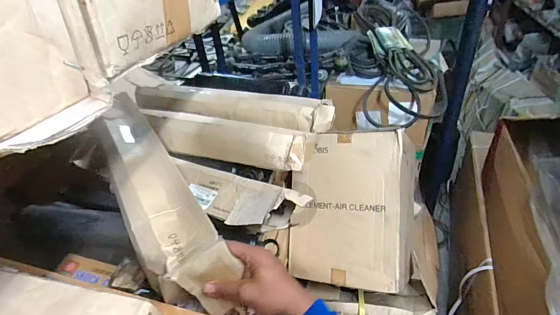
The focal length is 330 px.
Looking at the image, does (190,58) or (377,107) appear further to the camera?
(190,58)

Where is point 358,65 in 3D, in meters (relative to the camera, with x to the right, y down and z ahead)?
(0.324, -0.375, 1.343)

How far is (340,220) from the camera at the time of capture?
3.148 feet

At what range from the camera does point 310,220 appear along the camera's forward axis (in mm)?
1006

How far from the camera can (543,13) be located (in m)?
1.871

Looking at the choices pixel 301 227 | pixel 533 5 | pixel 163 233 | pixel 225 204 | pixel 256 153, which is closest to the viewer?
pixel 163 233

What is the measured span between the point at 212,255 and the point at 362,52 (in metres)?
1.148

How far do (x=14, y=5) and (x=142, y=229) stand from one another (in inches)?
15.15

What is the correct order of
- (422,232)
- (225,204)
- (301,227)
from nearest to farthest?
(225,204)
(301,227)
(422,232)

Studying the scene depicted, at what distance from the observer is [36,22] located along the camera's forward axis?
207 mm

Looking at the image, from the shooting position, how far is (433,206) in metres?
1.885

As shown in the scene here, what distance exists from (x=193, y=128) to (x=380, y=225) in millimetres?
563

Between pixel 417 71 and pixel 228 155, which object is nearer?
pixel 228 155

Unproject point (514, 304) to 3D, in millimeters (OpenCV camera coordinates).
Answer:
(616, 385, 839)

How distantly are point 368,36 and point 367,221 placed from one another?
77.2 cm

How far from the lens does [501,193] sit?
107.7cm

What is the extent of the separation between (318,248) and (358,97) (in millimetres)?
587

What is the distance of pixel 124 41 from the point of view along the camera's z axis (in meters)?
0.271

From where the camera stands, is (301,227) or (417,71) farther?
(417,71)

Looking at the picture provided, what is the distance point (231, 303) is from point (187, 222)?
15.1 cm

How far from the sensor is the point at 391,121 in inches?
48.47

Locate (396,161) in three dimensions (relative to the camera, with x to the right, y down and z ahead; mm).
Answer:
(325, 12, 902)

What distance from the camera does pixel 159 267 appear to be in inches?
18.45
